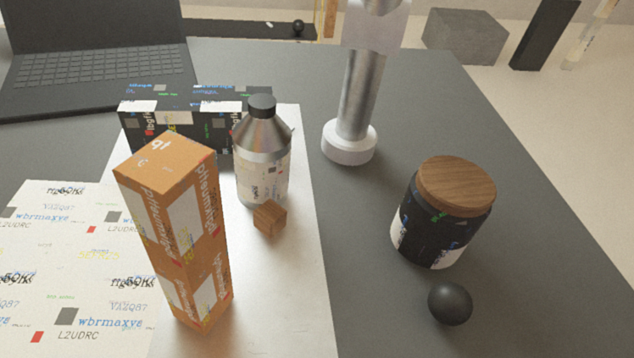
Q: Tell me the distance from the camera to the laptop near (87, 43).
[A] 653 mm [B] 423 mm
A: A
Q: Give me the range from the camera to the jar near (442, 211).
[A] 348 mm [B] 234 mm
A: A
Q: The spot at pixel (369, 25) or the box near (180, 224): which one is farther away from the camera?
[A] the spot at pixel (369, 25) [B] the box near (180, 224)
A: A
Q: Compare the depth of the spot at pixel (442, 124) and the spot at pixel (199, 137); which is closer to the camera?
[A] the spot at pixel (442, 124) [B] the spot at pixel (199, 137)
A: B
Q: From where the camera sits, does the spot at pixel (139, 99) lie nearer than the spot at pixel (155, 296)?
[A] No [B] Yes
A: A
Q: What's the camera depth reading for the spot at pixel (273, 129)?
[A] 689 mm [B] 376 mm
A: B
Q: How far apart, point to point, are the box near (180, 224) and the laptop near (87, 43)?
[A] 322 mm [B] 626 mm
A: B
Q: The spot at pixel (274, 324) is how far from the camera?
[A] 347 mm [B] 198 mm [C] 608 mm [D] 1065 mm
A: A
